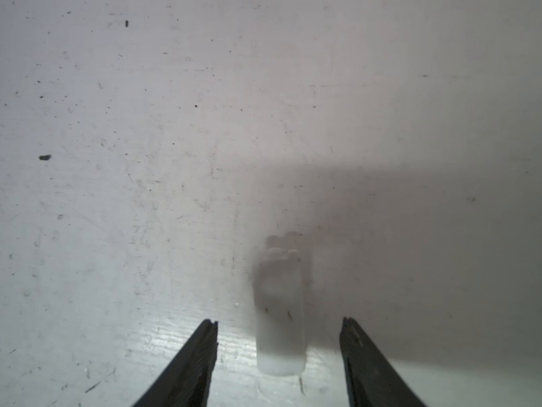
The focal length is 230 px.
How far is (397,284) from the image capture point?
0.113 metres

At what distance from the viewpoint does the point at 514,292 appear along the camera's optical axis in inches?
4.14

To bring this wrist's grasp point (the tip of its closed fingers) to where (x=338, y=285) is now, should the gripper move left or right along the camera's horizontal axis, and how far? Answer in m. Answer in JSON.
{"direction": "right", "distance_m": 0.033}

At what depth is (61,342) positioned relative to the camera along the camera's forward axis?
0.141 metres

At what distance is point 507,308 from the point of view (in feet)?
0.346

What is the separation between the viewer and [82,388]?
0.452 feet

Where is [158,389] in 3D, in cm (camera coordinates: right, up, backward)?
(-2.9, -4.6, -6.2)

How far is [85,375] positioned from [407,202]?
0.201m

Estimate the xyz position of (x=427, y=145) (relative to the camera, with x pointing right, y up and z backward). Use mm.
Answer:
(80, 28, -113)

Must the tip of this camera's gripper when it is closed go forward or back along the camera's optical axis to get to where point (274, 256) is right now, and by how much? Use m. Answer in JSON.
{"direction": "forward", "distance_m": 0.028}

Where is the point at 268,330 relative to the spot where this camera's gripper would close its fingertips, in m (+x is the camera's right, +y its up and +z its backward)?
(-0.004, -0.014, -0.028)

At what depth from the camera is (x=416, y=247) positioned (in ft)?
0.369

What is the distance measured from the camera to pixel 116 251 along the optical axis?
0.137 metres

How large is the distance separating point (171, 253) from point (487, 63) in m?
0.191

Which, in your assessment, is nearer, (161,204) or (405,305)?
(405,305)

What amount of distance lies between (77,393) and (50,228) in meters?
0.092

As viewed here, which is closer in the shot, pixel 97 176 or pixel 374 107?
pixel 374 107

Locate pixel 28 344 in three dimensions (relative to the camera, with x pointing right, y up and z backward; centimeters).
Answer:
(-14.5, -7.9, -14.4)

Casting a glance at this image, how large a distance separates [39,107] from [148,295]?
131 millimetres

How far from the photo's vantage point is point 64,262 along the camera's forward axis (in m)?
0.142

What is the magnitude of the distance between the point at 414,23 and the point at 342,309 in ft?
0.477

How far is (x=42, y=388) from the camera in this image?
0.465 feet

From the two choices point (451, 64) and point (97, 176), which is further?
point (97, 176)

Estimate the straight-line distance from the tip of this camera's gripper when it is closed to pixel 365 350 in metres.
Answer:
0.036

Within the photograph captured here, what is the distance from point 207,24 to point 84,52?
8.0 centimetres
